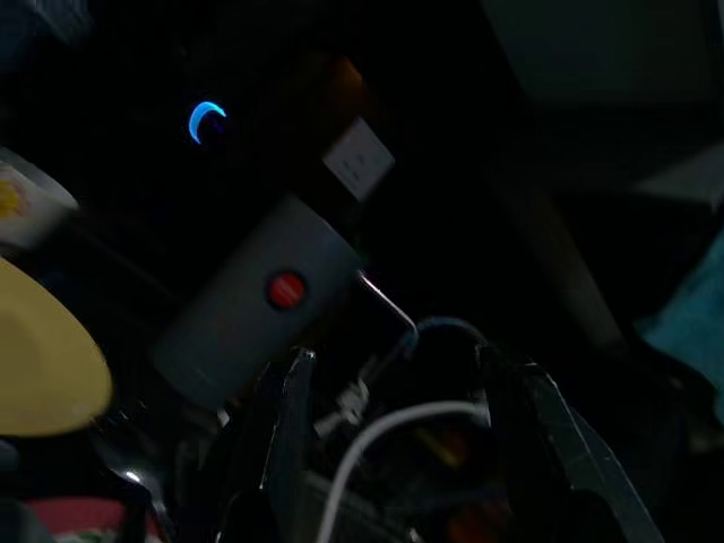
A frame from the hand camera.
distance camera the spot at x=343, y=246
(Unit: cm) 52.3
How far from the camera would you say the spot at x=609, y=468 is in cm? 6.7
Need the farther of the spot at x=604, y=466 and the spot at x=134, y=440 from the camera. spot at x=134, y=440
The spot at x=102, y=437 or the spot at x=300, y=434: which one is nearer the camera? spot at x=300, y=434
I need the actual distance from the spot at x=134, y=440 to the spot at x=604, y=466, not the on-screen one. (Unit: cm) 33.1
Camera-to-spot at x=46, y=224 range in cm? 43.3
Between the spot at x=343, y=246 and the spot at x=300, y=434, how far is it in cm? 43.9
